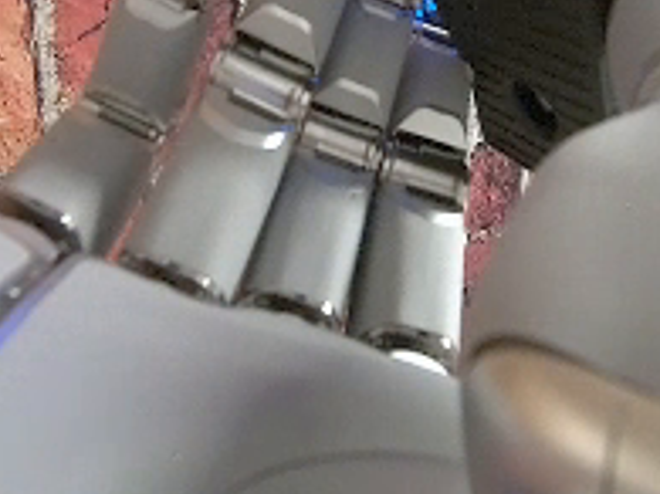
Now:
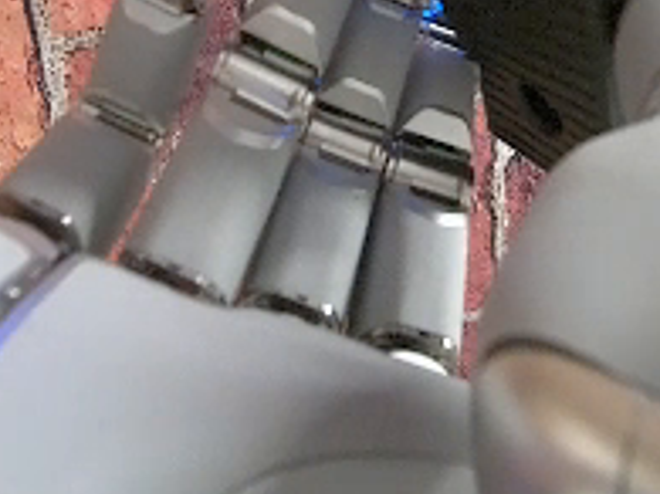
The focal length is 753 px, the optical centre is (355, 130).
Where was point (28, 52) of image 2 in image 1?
out of view
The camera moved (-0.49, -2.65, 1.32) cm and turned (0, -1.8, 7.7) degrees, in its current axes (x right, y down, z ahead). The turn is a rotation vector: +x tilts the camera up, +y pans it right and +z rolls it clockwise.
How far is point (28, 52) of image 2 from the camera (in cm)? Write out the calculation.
Same point in image 1: out of view, so can't triangulate
Depth by eye ≈ 48.3 cm
